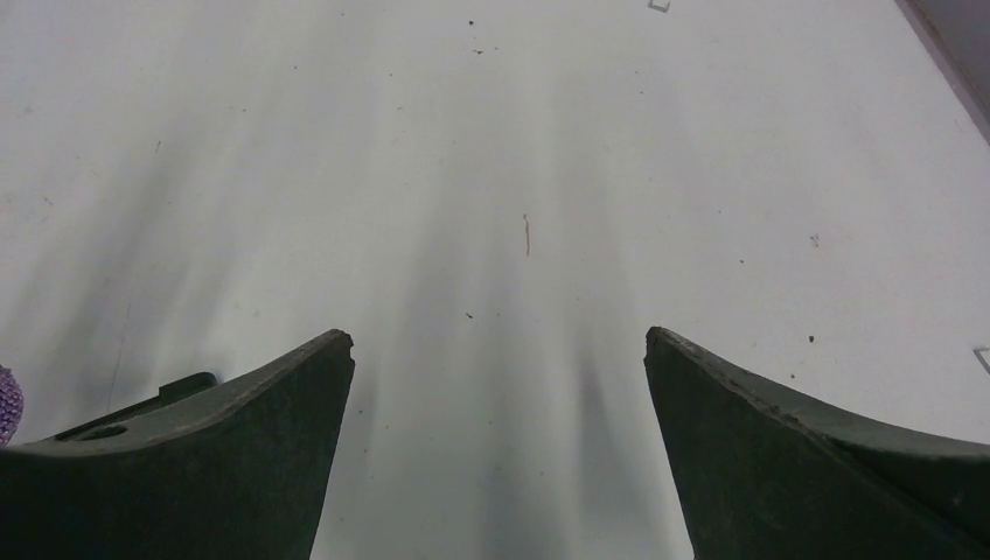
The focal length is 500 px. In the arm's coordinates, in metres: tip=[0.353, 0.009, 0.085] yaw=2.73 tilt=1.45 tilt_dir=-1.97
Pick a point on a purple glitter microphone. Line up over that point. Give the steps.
Purple glitter microphone: pixel (12, 397)
Going straight down, the gripper lands at: (513, 416)
Error right in the picture ~ -0.151 m
Error up in the picture ~ -0.014 m (as if seen from straight overhead; perspective puts the point's pixel above the landing spot)
Picture right, in the arm's axes = (cos(yaw), sin(yaw)) = (cos(2.73), sin(2.73)) = (-0.916, 0.400)
Picture up, in the arm's axes = (-sin(yaw), cos(yaw)) = (-0.400, -0.916)
Move = error right * picture right + error up * picture up = -0.151 * (-0.916, 0.400) + (-0.014) * (-0.400, -0.916) = (0.144, -0.048) m
Target = tip + move = (0.353, 0.009) + (0.144, -0.048) = (0.497, -0.039) m
Distance to move = sqrt(0.144**2 + (-0.048)**2) = 0.152 m
Lined up before the move (within 0.02 m)? 0.152 >= 0.02, so no
